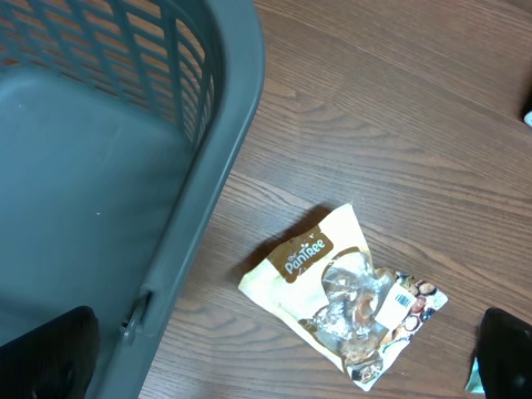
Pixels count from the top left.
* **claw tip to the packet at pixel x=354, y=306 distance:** 34.2 cm.
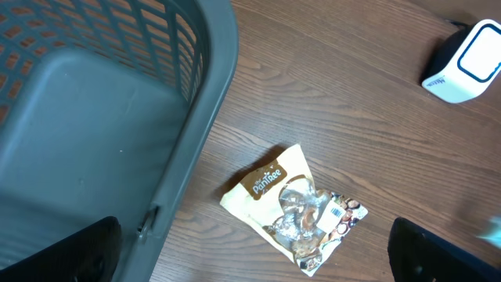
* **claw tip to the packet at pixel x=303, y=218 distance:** 34.4 cm.
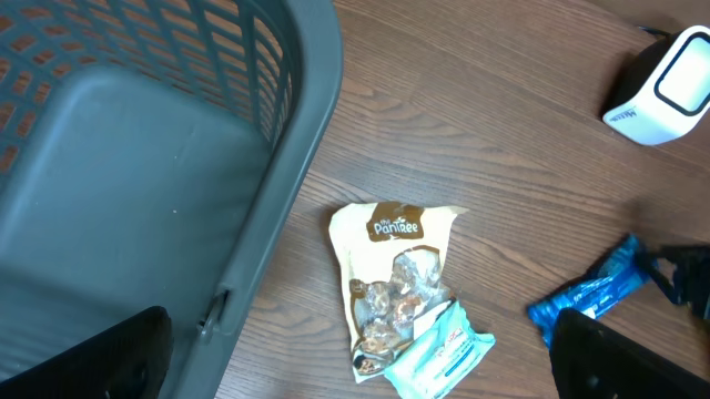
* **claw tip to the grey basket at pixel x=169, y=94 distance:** 38.7 cm.
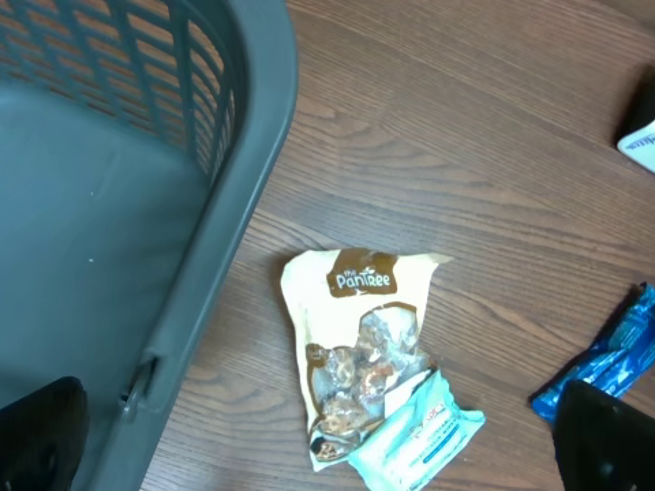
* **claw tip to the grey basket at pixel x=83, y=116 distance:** 38.7 cm.
